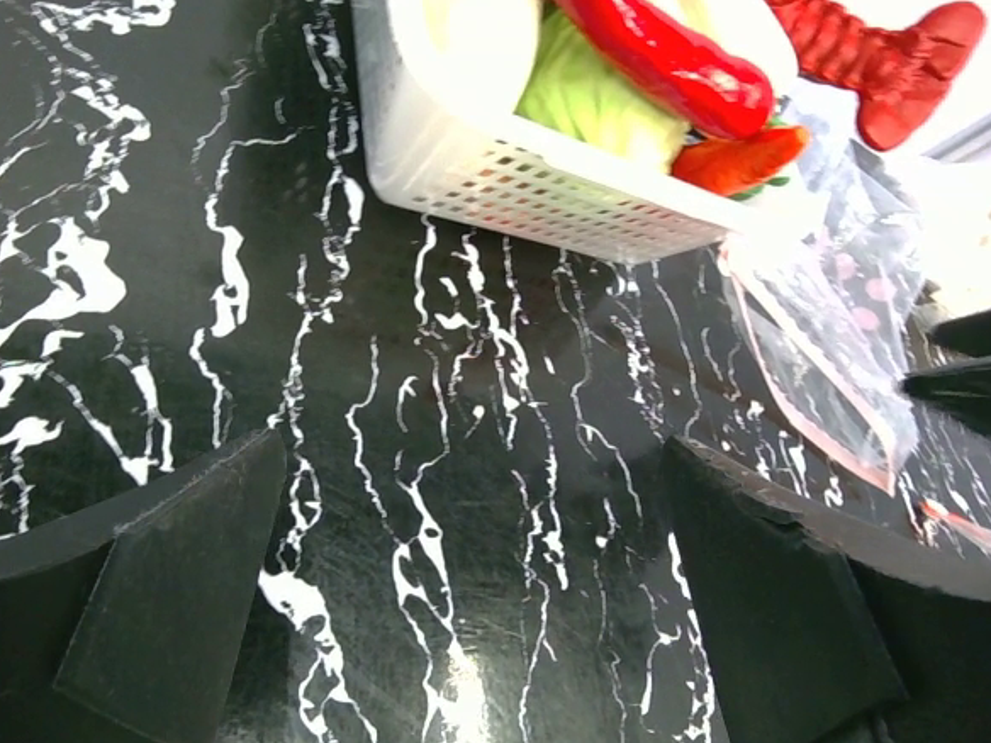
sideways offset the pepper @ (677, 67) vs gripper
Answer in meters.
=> right: 0.078 m
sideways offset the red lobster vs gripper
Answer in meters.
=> right: 0.221 m
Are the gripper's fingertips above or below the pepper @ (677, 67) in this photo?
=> below
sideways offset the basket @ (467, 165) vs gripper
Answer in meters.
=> left: 0.004 m
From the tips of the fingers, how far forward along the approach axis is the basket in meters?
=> 0.169 m
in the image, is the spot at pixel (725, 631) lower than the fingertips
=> yes
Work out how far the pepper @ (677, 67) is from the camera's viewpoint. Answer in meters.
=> 0.255 m
